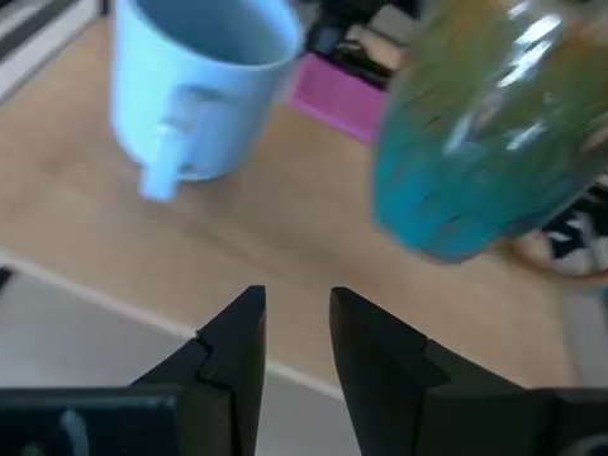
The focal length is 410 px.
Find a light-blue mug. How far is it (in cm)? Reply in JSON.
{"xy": [195, 89], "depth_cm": 17.9}
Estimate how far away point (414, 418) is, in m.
0.06
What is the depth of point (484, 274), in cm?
30.0
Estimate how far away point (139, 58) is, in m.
0.18
